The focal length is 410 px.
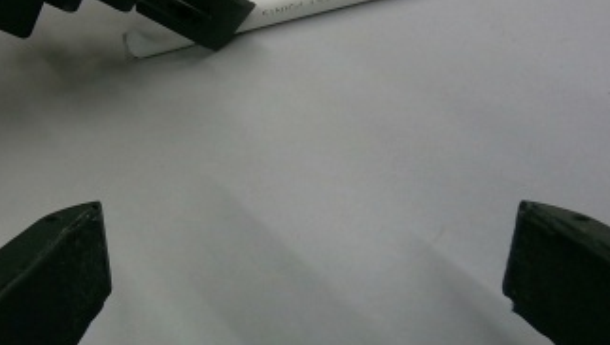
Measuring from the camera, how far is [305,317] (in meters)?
0.114

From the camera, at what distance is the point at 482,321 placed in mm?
113

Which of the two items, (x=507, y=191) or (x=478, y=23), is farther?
(x=478, y=23)

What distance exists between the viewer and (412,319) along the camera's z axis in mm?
113

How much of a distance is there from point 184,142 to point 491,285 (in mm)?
109

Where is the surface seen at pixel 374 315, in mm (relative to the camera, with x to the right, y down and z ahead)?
(19, 40, 114)

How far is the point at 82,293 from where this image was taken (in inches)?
2.90

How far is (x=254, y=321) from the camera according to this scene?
0.114m

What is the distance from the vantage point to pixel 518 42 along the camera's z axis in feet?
0.536

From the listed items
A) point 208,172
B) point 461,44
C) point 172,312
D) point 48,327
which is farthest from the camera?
point 461,44

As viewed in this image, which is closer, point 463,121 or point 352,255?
point 352,255

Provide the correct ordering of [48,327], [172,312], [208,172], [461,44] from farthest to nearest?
1. [461,44]
2. [208,172]
3. [172,312]
4. [48,327]

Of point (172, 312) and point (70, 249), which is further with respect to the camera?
point (172, 312)

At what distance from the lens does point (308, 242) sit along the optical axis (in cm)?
12.6

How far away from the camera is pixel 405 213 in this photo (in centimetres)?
12.9

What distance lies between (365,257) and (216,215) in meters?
0.049

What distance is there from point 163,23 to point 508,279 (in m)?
0.137

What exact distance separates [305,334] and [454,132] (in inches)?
3.26

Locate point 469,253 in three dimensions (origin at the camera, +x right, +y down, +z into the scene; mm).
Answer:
(47, 24, 122)

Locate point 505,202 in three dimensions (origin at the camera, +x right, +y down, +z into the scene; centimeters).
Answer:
(6.0, 0.9, 13.0)

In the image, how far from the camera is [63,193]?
0.138 metres

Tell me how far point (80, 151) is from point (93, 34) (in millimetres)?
65

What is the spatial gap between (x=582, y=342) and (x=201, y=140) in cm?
11.9
